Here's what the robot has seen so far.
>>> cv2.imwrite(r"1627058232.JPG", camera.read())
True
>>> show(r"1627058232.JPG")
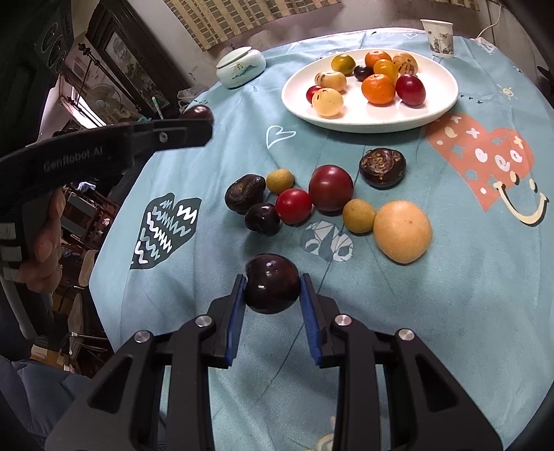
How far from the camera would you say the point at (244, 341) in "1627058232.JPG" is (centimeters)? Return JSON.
{"result_cm": 15.7}
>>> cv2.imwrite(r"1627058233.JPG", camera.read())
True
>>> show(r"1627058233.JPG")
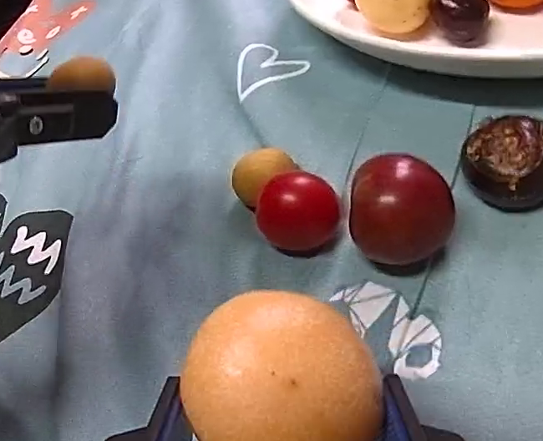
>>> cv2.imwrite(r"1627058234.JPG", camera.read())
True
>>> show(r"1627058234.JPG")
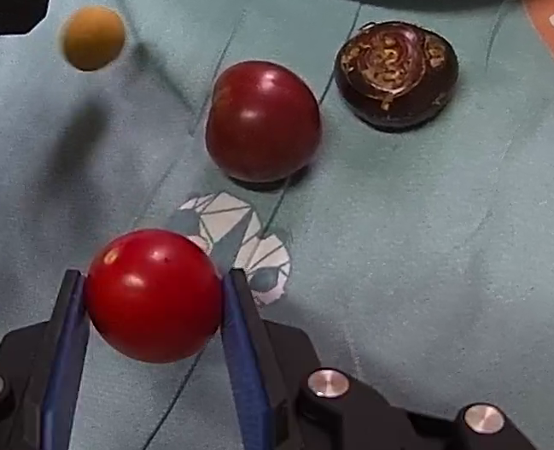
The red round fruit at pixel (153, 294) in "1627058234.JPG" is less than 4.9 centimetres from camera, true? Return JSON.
{"result": false}
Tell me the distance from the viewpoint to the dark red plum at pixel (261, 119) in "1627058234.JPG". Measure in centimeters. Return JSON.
{"result_cm": 15.9}
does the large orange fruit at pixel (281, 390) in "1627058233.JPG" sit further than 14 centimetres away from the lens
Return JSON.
{"result": false}
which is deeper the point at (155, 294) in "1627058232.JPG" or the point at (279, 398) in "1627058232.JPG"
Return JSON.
{"result": "point at (155, 294) in \"1627058232.JPG\""}
